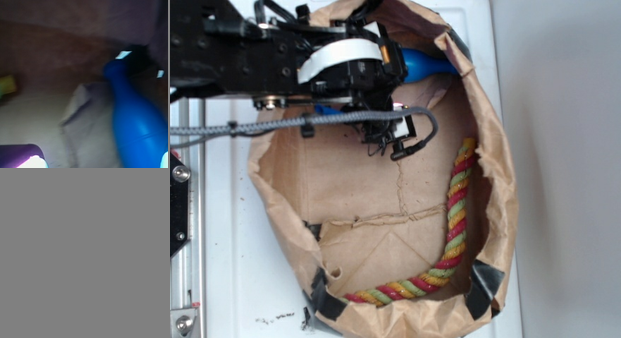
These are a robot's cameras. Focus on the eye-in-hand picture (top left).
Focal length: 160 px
Input: Straight-line distance, the surface at (84, 157) to the surface at (70, 167) (centimeters)? Tell me briefly.
Output: Roughly 1 cm in a straight line.
Input: Estimate the distance from the camera to the surface at (8, 38). (Unit: centimeters) Tell me briefly.
Output: The camera is 12 cm from the surface at (8, 38).
Input: Give me the direct distance from the surface at (8, 38) to the surface at (79, 166). (Unit: centimeters) Tell me briefly.
Output: About 10 cm, straight-line.
Input: Compute the depth of the surface at (78, 95) in camera coordinates. (Unit: centimeters) Tell me briefly.
Output: 11 cm or so.
Input: What's the distance to the surface at (70, 167) from the camera position (centimeters)? Tell me briefly.
Output: I'd estimate 10 cm.
Input: What is the depth value of the surface at (84, 157) (centimeters)? Tell me briefly.
Output: Maybe 10 cm.
Input: What is the distance between the camera and the surface at (29, 138) (centimeters)? Tell me briefly.
Output: Maybe 11 cm.
